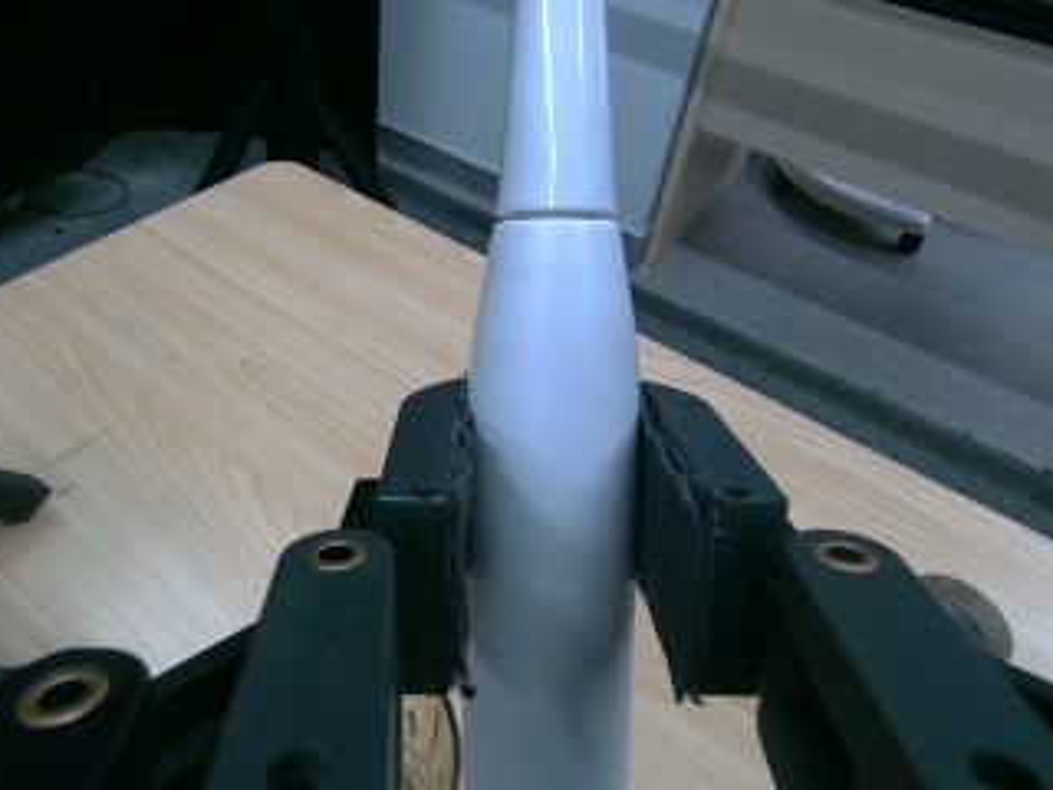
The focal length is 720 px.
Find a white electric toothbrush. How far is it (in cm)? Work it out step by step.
Position in the image: (554, 376)
Edge pixels: (471, 393), (636, 396)
Span in pixels = √((636 - 471)² + (396 - 393)²) = 165 px
Actual span ≈ 2.2 cm
Distance from the camera = focal length × actual span / span in pixels = 720 × 2.2 / 165 = 9.6 cm
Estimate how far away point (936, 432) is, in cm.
128.3
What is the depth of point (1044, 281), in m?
1.647
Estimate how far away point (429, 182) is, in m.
1.708
